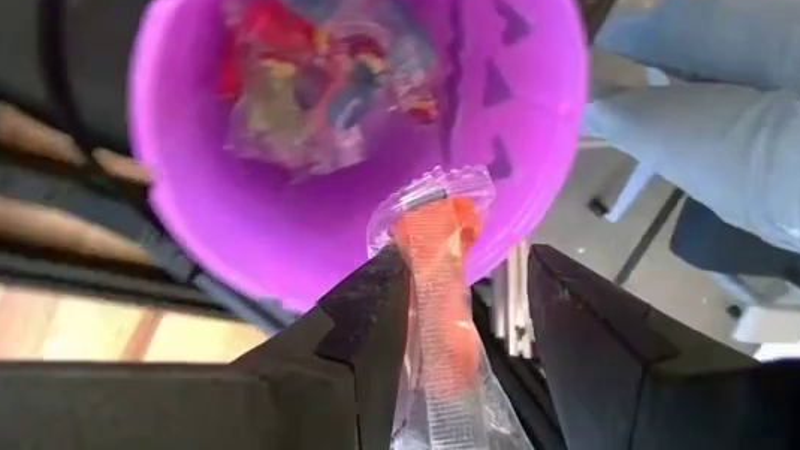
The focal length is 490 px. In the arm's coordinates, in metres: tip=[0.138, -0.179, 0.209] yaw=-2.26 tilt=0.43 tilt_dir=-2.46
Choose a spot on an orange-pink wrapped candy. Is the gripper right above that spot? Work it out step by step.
Orange-pink wrapped candy: pixel (441, 271)
Spot straight below the gripper: (307, 90)
Offset right in the picture ≈ -0.008 m (as if seen from straight overhead; perspective puts the point's pixel right of the landing spot)
Offset up in the picture ≈ 0.001 m
Picture right, in the arm's axes = (cos(yaw), sin(yaw)) = (cos(-2.26), sin(-2.26)) = (-0.636, -0.772)
Picture up, in the arm's axes = (-sin(yaw), cos(yaw)) = (0.772, -0.636)
Move = offset right · picture right + offset up · picture up = -0.008 · (-0.636, -0.772) + 0.001 · (0.772, -0.636) = (0.006, 0.006) m
Target = tip + move = (0.138, -0.179) + (0.006, 0.006) = (0.144, -0.173) m
Length of the move = √(0.006² + 0.006²) = 0.008 m
Lined up (within 0.02 m)? 0.008 < 0.02, so yes
